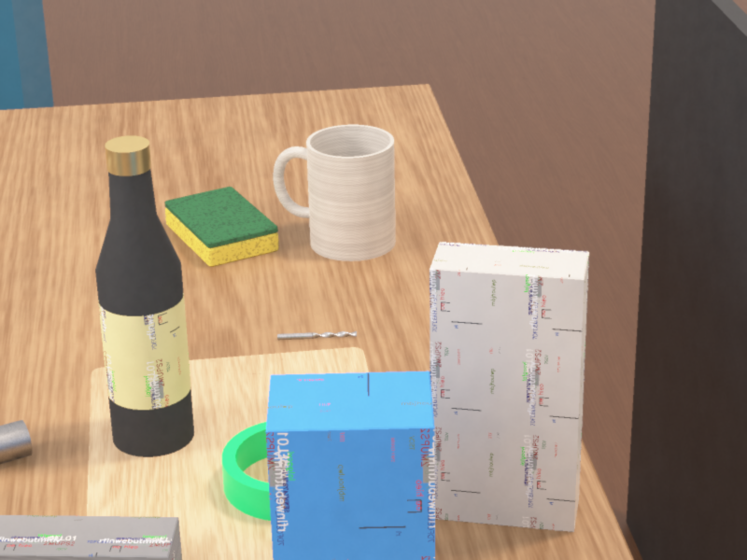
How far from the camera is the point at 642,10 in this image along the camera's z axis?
4089 millimetres

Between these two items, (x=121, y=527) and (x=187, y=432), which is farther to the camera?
(x=187, y=432)

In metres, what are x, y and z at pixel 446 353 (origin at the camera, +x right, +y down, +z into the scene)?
(0.047, 0.047, 1.109)

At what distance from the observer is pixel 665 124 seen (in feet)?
6.278

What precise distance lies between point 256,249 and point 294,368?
8.03 inches

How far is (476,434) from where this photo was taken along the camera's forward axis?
1.133 metres

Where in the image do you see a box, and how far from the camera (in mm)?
(508, 383), 1111 mm

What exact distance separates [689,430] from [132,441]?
84.5 cm

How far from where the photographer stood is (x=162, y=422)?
1.235 meters

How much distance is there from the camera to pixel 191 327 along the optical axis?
1.421m

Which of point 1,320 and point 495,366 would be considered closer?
point 495,366

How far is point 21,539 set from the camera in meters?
1.096

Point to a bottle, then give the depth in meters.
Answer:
[142, 313], 1.193 meters

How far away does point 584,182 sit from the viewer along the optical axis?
3.201 m

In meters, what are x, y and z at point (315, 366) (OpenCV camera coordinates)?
(-0.046, 0.068, 1.359)

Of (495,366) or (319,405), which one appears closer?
(319,405)

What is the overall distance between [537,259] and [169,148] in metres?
0.749

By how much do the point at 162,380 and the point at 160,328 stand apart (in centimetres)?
4.2

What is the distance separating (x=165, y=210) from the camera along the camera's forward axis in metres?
1.589
